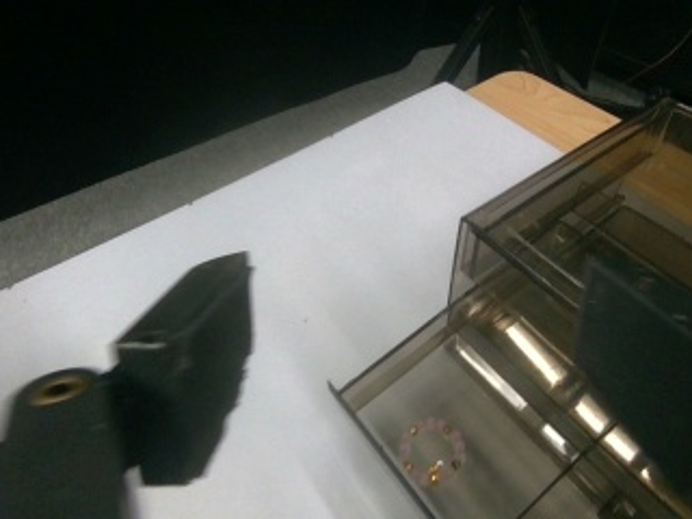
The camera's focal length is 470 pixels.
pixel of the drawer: (418, 407)
